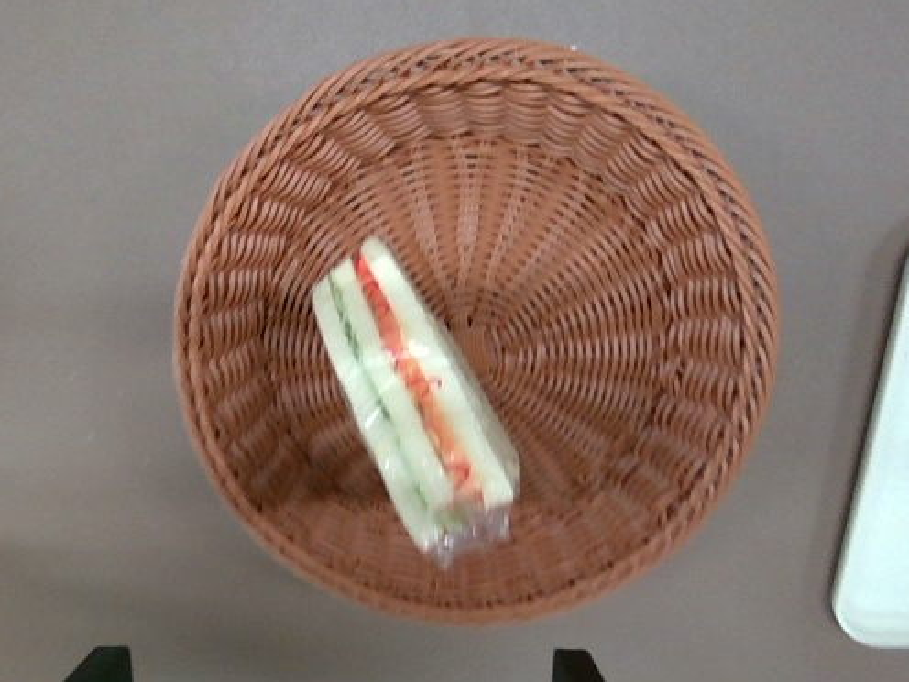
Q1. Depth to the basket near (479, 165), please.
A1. Around 35.3 centimetres.

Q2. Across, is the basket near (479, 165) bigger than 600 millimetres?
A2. No.

